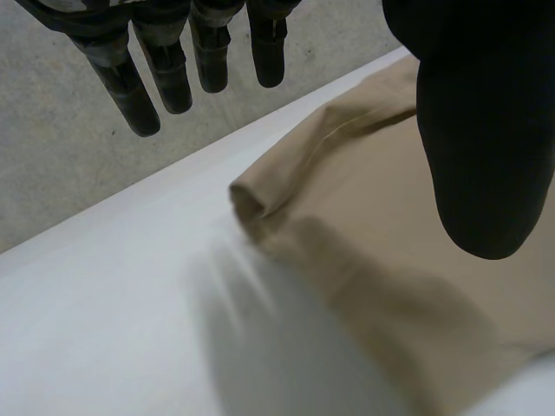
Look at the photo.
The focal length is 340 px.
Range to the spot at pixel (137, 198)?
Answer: ~59.9 cm.
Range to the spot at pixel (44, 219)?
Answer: ~62.6 cm.
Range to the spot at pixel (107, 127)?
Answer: ~61.9 cm.
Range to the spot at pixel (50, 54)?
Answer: ~55.4 cm.
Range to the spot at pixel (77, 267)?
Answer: ~48.3 cm.
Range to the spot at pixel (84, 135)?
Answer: ~60.9 cm.
